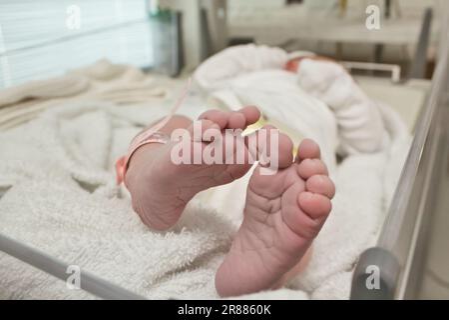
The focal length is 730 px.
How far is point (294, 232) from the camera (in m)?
0.296
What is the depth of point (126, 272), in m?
0.320
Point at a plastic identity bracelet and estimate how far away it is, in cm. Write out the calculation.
Location: (149, 137)
Edge pixels: (117, 183), (191, 78)
Apparent span = sqrt((191 - 117)^2 + (183 - 78)^2) = 128 px
Physical span: about 6.5 cm
Depth = focal length * physical span / apparent span = 730 * 6.5 / 128 = 37.1 cm
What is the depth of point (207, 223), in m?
0.351
